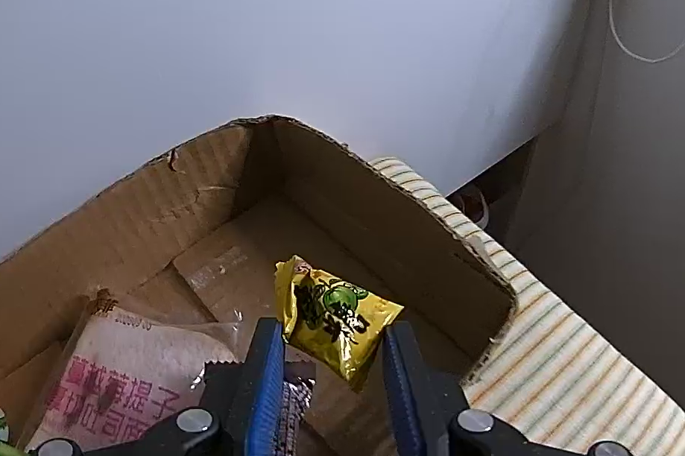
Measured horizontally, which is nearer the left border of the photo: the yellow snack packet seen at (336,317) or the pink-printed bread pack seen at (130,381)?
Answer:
the pink-printed bread pack
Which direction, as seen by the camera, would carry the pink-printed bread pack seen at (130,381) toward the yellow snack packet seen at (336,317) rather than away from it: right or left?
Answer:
right
